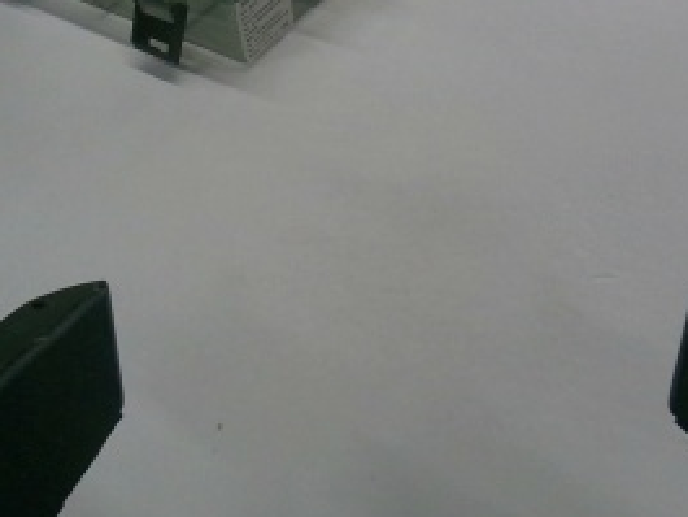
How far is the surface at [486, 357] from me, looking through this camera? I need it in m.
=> about 0.175 m
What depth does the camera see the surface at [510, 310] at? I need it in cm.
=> about 18.4 cm
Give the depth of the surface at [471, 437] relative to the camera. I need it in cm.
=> about 16.2 cm
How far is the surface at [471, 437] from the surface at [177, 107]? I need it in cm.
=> about 18.2 cm
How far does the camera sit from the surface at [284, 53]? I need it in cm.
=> about 26.3 cm
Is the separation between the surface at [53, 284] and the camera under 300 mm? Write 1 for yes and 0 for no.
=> 1
